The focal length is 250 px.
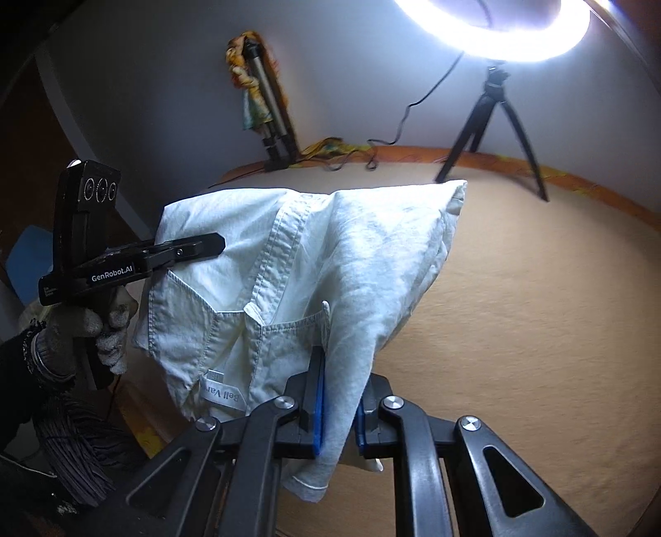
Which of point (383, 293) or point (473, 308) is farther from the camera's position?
point (473, 308)

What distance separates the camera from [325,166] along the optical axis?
1.491 ft

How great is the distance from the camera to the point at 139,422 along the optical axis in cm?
21.0

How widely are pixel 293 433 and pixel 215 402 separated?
100mm

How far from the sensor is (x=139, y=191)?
1103 mm

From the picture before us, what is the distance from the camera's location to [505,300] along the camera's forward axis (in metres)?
0.200

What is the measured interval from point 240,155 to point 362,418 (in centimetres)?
76.8

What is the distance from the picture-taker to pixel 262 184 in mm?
493

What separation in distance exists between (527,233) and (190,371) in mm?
360

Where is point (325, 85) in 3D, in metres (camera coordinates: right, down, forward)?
(-0.021, -0.397, 0.386)

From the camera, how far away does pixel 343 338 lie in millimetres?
94

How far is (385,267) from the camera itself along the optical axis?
0.347ft

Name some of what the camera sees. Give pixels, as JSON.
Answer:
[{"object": "white cotton shirt", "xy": [289, 264]}]

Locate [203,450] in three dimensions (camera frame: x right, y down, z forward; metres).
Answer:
(-0.036, 0.044, 0.051)

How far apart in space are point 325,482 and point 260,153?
720 mm

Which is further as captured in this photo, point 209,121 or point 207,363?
point 209,121

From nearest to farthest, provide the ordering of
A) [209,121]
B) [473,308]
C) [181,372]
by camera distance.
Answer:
[181,372], [473,308], [209,121]

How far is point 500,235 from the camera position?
0.243 metres
